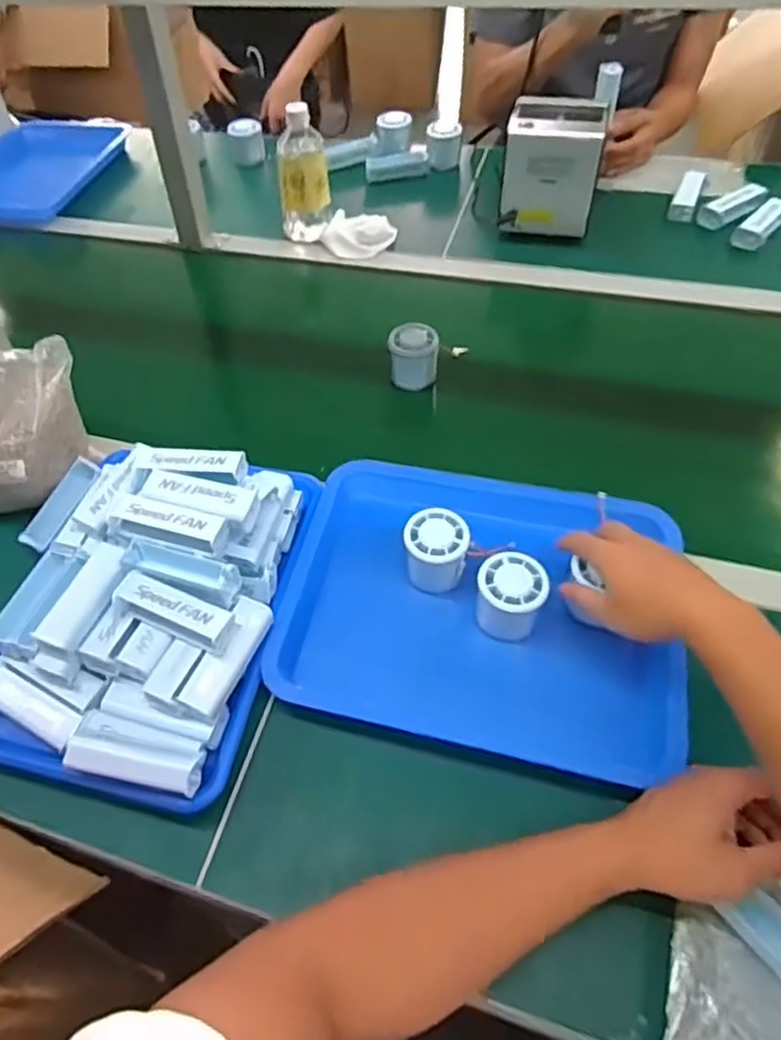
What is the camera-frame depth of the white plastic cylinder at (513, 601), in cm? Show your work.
Edges: (512, 550), (512, 642)
Actual span parallel to the image plane ≈ 8.0 cm
Span in pixels = 642 - 550 = 92 px
Focal length ≈ 710 px
Distance = focal length * actual span / span in pixels = 710 * 8.0 / 92 = 61.7 cm
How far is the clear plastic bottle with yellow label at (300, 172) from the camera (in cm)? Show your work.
Edges: (296, 101), (310, 243)
Actual span parallel to the image plane ≈ 20.9 cm
Span in pixels = sqrt((310 - 296)^2 + (243 - 101)^2) = 143 px
Distance = focal length * actual span / span in pixels = 710 * 20.9 / 143 = 103.8 cm
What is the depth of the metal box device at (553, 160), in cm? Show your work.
Edges: (560, 98), (544, 238)
Actual span parallel to the image plane ≈ 20.0 cm
Span in pixels = sqrt((560 - 544)^2 + (238 - 98)^2) = 141 px
Distance = focal length * actual span / span in pixels = 710 * 20.0 / 141 = 100.7 cm
